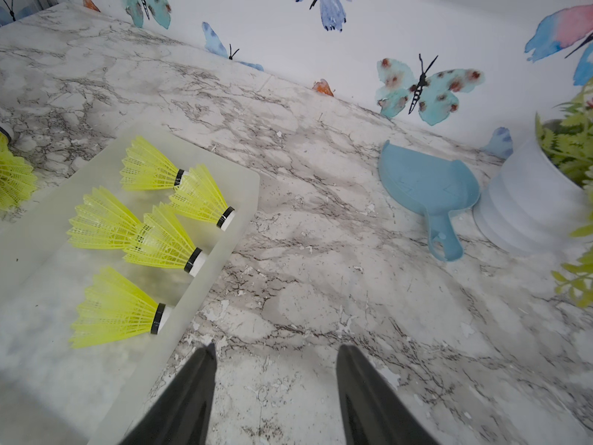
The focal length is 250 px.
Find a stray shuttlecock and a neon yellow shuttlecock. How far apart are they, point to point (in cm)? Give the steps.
Stray shuttlecock: at (150, 172), depth ≈ 28.0 cm
Neon yellow shuttlecock: at (118, 312), depth ≈ 20.3 cm
Offset in the image plane ≈ 12.1 cm
Depth offset = 28.0 - 20.3 = 7.7 cm
Distance = √(offset in the image plane² + depth offset²) = √(12.1² + 7.7²) = 14.3 cm
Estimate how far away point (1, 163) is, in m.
0.279
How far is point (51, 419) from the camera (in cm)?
19.8
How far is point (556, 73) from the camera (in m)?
0.329
